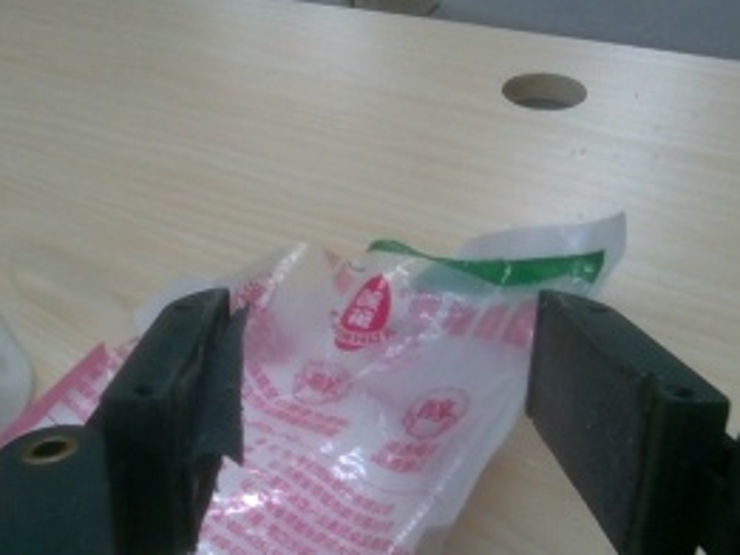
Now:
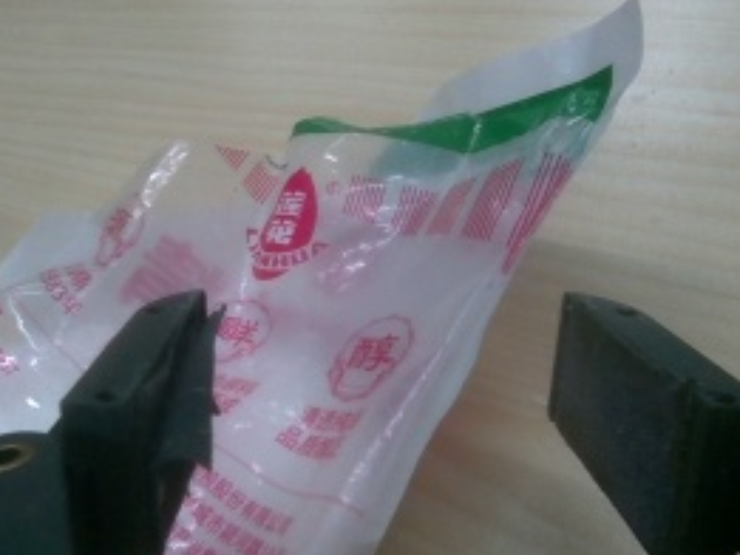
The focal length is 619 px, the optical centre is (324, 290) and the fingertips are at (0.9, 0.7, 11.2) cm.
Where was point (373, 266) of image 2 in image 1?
[432, 352]
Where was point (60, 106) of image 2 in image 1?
[141, 179]
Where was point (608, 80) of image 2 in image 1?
[601, 259]
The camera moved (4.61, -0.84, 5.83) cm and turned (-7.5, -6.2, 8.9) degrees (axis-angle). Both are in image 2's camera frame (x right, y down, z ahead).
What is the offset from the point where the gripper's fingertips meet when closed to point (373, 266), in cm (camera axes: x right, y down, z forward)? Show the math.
In image 1: (432, 352)
Lens distortion: small
Corrected for the turn = (432, 352) rotated by (7.5, 6.2, -8.9) degrees = (504, 248)
Disparity in x = 504 - 373 = 131 px
Pixels from centre = 504 - 324 = 180 px
Depth = (focal length * move right - pixels from centre * move ahead) / disparity = (619 * 4.61 - 180 * 5.83) / 131 = (2853.59 - 1049.4) / 131 = 1804.19 / 131 = 13.8 cm
Right of the camera = (x - centre x) * depth / focal length = (373 - 324) * 13.8 / 619 = 1.1 cm
Down from the camera = (y - centre y) * depth / focal length = (266 - 290) * 13.8 / 619 = -0.5 cm
Offset = (right, down, depth) - fingertips = (1.1, -0.5, 13.8) - (0.9, 0.7, 11.2) = (0.2, -1.2, 2.6) cm
Would closing now pinch that exact spot? no
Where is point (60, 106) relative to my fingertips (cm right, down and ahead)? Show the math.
In image 1: (141, 179)
Lens distortion: small
Corrected for the turn = (141, 179) rotated by (7.5, 6.2, -8.9) degrees = (186, 122)
Disparity in x = 186 - 60 = 126 px
Pixels from centre = 186 - 324 = -138 px
Depth = (focal length * move right - pixels from centre * move ahead) / disparity = (619 * 4.61 - (-138) * 5.83) / 126 = (2853.59 - (-804.54)) / 126 = 3658.13 / 126 = 29.0 cm
Right of the camera: about -12.5 cm
Down from the camera: about -8.7 cm
Offset = (right, down, depth) - fingertips = (-12.5, -8.7, 29.0) - (0.9, 0.7, 11.2) = (-13.4, -9.4, 17.8) cm
Would closing now pinch that exact spot? no
